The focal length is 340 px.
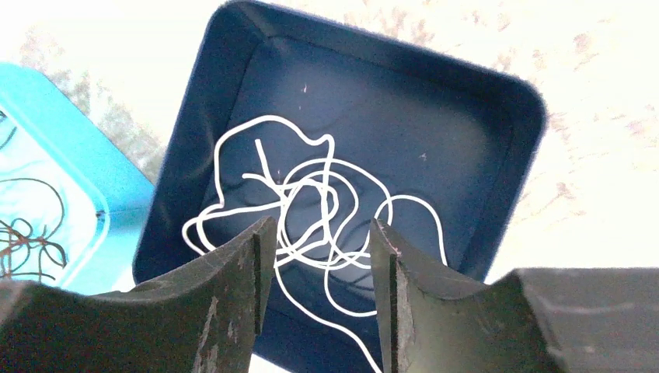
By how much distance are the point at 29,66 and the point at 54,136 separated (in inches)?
4.48

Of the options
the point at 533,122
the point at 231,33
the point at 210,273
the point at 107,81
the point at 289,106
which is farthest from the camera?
the point at 107,81

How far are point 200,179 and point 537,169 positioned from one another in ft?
0.728

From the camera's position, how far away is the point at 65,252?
0.901ft

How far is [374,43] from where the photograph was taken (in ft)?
0.587

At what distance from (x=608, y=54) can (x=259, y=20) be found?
211 mm

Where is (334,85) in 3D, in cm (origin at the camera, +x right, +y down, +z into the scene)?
(-0.1, -6.7, 23.0)

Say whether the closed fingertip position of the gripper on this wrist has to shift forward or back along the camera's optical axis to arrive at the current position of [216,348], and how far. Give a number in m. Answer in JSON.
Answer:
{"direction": "back", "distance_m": 0.074}

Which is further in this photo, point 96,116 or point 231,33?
point 96,116

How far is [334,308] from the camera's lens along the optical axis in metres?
0.233

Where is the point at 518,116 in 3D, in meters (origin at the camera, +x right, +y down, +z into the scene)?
(0.104, -0.038, 0.190)

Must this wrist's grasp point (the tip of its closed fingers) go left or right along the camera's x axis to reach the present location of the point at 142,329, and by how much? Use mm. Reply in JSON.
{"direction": "left", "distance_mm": 23}

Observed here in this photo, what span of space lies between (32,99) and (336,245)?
0.242m

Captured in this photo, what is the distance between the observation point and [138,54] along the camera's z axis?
10.31 inches

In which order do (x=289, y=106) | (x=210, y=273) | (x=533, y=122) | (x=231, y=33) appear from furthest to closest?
(x=289, y=106)
(x=231, y=33)
(x=533, y=122)
(x=210, y=273)

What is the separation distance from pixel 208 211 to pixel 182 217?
24 millimetres

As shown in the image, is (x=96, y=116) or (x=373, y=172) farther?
(x=96, y=116)

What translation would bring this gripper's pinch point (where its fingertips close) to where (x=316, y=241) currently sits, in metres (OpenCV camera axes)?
(-0.007, 0.020, 0.085)

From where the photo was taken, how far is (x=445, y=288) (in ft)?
0.226

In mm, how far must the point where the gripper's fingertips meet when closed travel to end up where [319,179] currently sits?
86

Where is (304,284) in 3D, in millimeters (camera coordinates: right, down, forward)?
(-22, 70, 237)

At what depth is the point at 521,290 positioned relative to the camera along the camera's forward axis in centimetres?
3.4

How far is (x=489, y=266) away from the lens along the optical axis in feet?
0.521

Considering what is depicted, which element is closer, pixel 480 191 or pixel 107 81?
pixel 480 191

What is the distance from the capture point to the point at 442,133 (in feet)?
0.711

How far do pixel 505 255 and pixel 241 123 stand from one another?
19.9 centimetres

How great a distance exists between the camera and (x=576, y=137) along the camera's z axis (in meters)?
0.204
